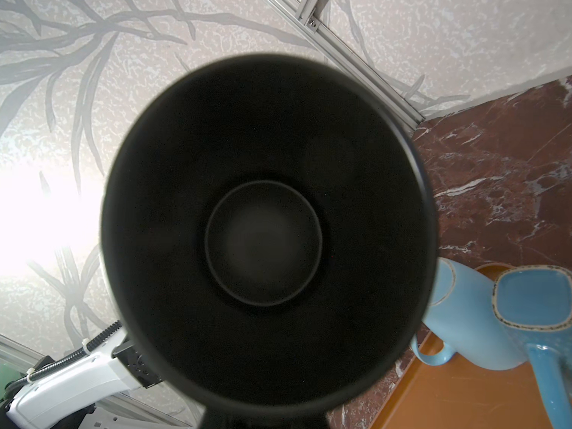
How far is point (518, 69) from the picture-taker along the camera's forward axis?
0.503 meters

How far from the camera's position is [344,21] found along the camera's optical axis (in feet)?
2.002

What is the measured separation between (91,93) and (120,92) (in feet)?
0.203

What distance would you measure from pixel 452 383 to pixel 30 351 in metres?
0.876

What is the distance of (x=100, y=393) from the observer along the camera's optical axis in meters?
0.275

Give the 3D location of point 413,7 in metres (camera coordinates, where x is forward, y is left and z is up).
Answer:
(0.507, -0.231, 0.357)

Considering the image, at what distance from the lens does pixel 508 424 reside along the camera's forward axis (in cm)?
26.1

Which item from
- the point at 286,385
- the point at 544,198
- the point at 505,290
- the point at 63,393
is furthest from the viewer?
the point at 544,198

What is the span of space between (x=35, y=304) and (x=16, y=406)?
1.378ft

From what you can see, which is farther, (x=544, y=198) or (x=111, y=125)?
(x=111, y=125)

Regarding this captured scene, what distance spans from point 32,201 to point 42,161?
92 millimetres

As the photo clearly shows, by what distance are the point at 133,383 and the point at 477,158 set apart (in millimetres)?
607

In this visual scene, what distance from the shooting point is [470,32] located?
1.616 feet

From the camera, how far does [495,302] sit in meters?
0.227

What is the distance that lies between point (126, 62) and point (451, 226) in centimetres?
74.0

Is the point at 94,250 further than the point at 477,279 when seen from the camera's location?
Yes

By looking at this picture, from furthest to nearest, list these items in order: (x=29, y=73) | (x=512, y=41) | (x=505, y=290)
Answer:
(x=29, y=73)
(x=512, y=41)
(x=505, y=290)

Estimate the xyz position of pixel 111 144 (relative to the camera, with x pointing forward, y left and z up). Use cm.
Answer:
(57.4, 41.9, 15.6)

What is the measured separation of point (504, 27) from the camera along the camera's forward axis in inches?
18.10

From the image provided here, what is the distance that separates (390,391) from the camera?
37.2 centimetres

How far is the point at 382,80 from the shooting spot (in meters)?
0.695

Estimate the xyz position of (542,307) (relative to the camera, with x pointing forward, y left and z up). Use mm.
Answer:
(202, -182, -63)

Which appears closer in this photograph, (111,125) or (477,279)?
(477,279)
